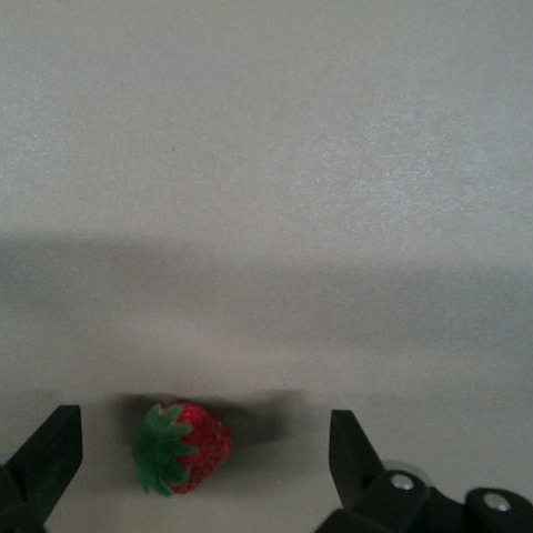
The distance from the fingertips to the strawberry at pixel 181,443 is 0.6 in.
